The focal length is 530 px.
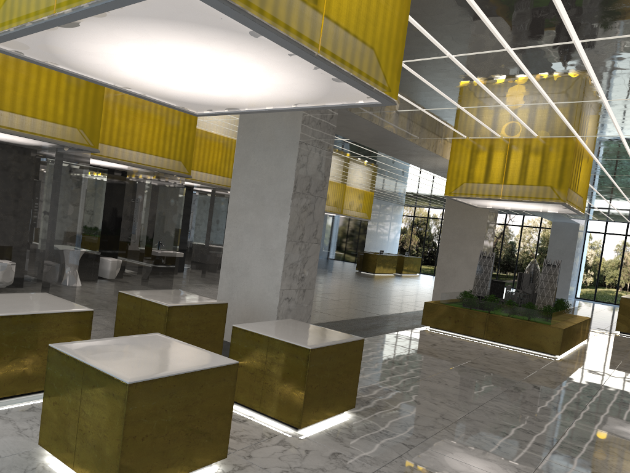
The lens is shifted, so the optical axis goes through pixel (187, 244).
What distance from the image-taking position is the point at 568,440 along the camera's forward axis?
7819 millimetres

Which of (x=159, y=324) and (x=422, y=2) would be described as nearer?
(x=422, y=2)

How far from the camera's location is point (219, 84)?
235 inches

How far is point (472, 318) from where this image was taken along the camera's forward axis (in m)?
15.6

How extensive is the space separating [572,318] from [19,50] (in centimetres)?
1893

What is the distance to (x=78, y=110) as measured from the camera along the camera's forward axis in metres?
12.1

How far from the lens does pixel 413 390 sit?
373 inches

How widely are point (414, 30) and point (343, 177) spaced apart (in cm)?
2263

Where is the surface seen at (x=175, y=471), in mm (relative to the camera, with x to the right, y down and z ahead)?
(-122, 2184, 5059)

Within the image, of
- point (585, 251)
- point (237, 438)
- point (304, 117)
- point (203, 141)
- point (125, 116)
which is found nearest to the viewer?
point (237, 438)

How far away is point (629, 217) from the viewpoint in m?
33.4

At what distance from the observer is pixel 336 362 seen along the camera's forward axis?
720cm

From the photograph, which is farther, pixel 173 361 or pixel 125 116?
pixel 125 116

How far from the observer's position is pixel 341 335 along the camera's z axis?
25.2 feet

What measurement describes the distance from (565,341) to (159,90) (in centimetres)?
1422

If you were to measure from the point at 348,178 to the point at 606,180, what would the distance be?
40.8 feet

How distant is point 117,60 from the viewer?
18.1ft

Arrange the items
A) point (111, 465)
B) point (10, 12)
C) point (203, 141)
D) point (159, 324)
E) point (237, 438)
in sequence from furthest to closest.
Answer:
point (203, 141)
point (159, 324)
point (237, 438)
point (10, 12)
point (111, 465)

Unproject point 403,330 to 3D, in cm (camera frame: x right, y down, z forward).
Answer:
(649, 258, 1576)

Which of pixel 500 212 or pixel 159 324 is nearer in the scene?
pixel 159 324

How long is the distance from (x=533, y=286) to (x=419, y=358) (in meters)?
8.50

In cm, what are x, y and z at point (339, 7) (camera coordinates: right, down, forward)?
(139, -215, 477)

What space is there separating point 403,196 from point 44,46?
37.3 m
